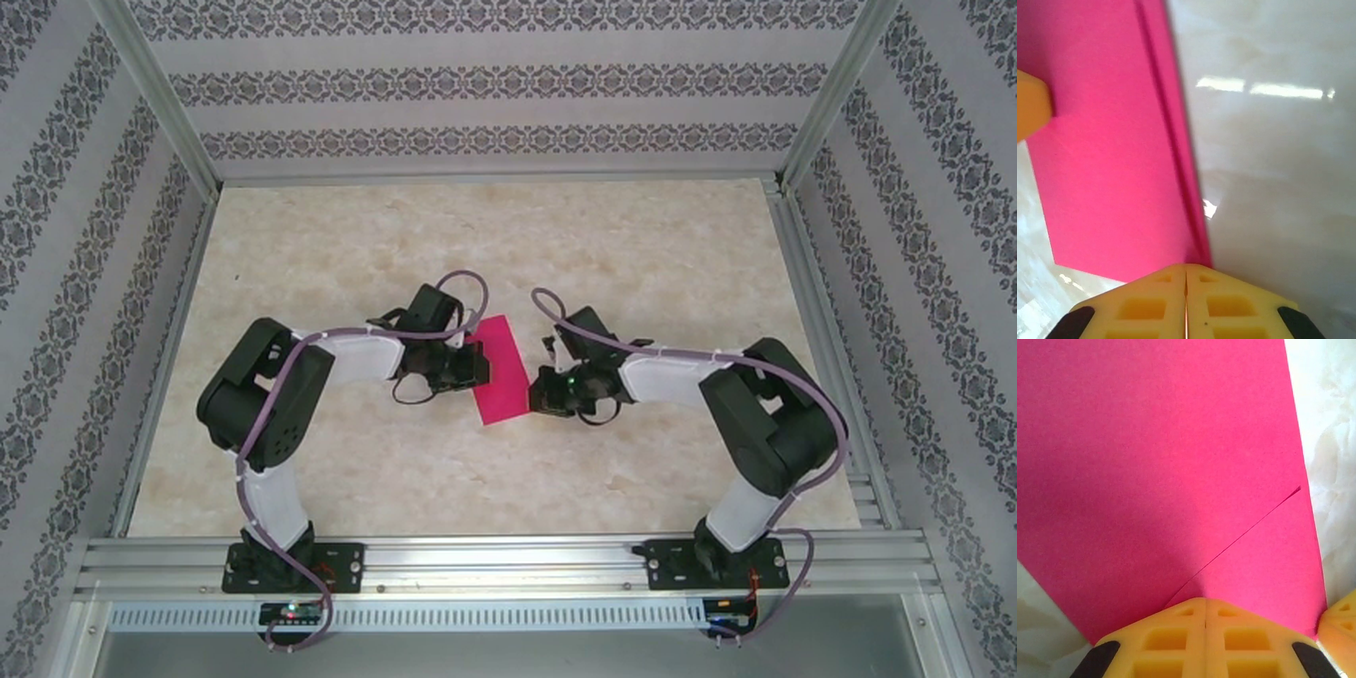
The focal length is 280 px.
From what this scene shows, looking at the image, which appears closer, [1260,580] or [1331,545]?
[1260,580]

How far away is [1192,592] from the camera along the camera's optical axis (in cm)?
9.1

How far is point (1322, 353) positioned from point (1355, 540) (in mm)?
100

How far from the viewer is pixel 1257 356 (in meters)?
0.086

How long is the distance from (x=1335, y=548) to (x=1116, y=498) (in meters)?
0.118

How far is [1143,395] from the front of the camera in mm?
69

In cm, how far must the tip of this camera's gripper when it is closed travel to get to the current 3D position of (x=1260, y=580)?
2.9

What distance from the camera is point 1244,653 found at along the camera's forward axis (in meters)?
0.058

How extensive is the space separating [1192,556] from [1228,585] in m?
0.021

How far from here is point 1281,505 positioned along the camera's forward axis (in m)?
0.107

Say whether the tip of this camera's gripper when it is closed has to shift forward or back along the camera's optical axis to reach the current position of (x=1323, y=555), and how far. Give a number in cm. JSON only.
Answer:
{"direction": "forward", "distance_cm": 3.9}

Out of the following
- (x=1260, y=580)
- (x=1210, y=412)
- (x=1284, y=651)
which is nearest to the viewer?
(x=1284, y=651)

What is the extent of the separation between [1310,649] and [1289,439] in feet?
0.238

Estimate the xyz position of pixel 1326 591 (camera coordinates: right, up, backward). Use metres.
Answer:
(0.075, -0.045, -0.143)

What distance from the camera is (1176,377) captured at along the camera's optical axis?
0.073 m

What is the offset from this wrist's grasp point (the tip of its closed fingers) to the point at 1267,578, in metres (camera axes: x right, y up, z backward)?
(0.026, 0.006, -0.018)

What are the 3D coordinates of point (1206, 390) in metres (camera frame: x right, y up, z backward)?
(0.006, 0.034, -0.079)

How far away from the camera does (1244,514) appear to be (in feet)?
0.318

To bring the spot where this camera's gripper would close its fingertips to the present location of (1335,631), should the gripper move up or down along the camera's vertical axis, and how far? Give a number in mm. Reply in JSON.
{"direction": "down", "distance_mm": 22}

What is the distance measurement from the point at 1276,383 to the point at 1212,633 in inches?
3.20

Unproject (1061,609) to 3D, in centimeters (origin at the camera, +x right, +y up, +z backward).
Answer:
(-3.0, -2.5, -6.9)

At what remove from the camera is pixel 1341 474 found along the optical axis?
5.01 inches

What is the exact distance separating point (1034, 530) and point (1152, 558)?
3.1 centimetres

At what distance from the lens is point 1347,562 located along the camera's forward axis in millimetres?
149

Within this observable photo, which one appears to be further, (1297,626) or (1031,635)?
(1297,626)

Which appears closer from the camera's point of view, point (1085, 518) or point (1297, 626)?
point (1085, 518)

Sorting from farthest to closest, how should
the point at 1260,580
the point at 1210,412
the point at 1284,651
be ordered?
the point at 1260,580 → the point at 1210,412 → the point at 1284,651
